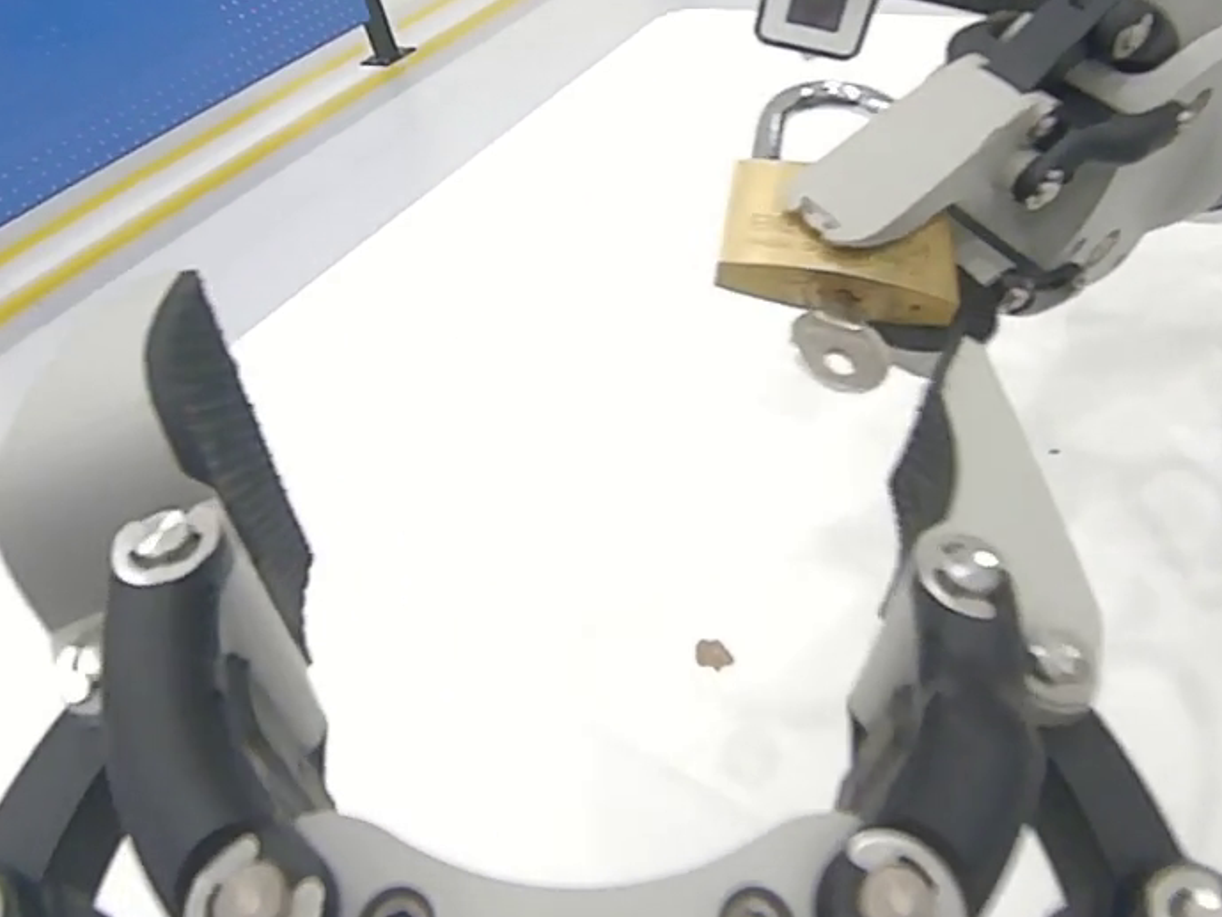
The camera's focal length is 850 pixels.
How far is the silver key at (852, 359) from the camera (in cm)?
16.0
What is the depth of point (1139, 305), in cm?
38.8
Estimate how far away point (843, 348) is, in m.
0.160
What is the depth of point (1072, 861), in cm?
7.7
